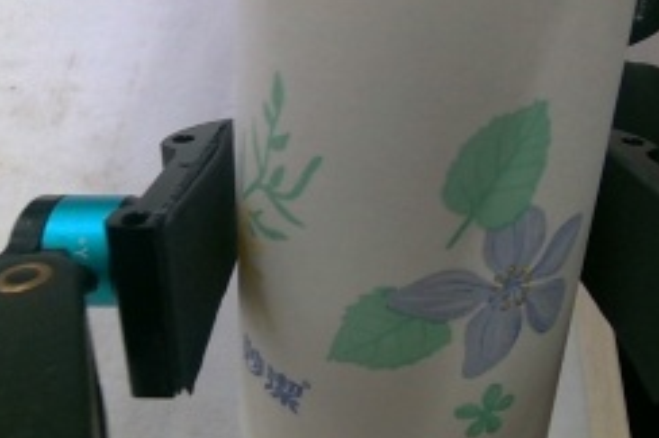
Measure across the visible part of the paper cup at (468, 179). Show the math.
True size ≈ 4.8 cm
Edges: (239, 179), (598, 179)
Size in pixels = 598 − 239 = 359 px
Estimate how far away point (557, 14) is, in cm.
6.2
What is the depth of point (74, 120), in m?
0.192
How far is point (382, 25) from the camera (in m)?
0.061
